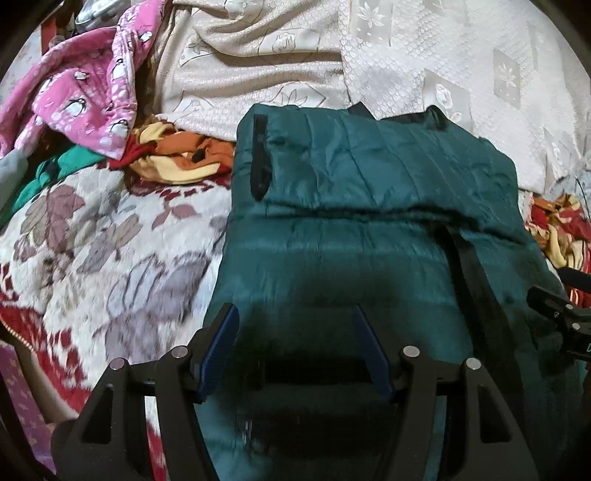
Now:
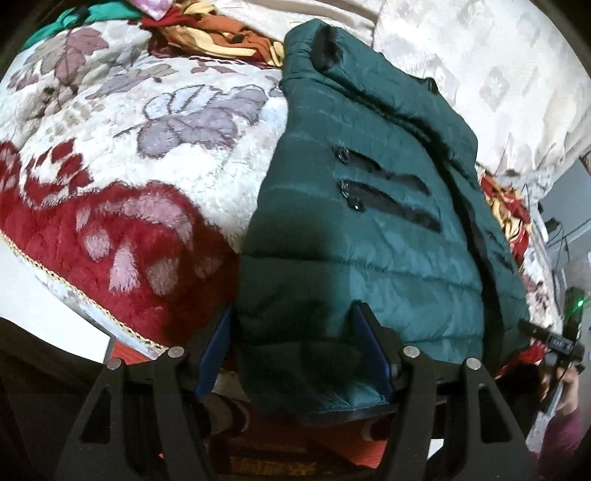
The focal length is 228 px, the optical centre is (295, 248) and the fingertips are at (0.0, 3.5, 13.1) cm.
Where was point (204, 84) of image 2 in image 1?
[154, 255]
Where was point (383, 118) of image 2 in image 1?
[364, 228]
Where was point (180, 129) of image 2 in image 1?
[127, 338]
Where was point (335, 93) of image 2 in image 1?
[279, 229]
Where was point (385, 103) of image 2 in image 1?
[360, 207]
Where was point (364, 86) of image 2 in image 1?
[319, 197]
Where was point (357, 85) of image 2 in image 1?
[309, 200]
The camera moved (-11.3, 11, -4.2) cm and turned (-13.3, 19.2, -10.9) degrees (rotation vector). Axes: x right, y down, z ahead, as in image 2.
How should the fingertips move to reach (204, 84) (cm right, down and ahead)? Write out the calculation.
In image 1: (154, 255)
Lens distortion: noticeable, but triangulation still works here
Without the rotation = (154, 255) rotated by (13.3, -19.2, 10.9) degrees = (12, 146)
Disparity in x = 12 − 204 = -192 px
Pixels from centre = 12 − 295 = -283 px
Depth = (focal length × move right − pixels from centre × move ahead) ÷ disparity = (228 × (-11.3) − (-283) × (-4.2)) ÷ (-192) = (-2576.4 − 1188.6) ÷ (-192) = -3765 ÷ (-192) = 19.6 cm
Right of the camera ≈ -10.5 cm
Down from the camera ≈ -18.7 cm
From the fingertips = (right, down, depth) − fingertips = (-10.5, -18.7, 19.6) − (0.0, 3.5, 13.1) = (-10.5, -22.2, 6.5) cm
Would the fingertips close on that exact spot? no
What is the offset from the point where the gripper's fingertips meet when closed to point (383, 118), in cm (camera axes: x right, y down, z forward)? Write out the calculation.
In image 1: (364, 228)
Lens distortion: too large to triangulate
Depth ≈ 24.1 cm
Right of the camera ≈ 11.2 cm
Down from the camera ≈ -16.6 cm
From the fingertips = (right, down, depth) − fingertips = (11.2, -16.6, 24.1) − (0.0, 3.5, 13.1) = (11.2, -20.1, 11.0) cm
Would the fingertips close on that exact spot? no
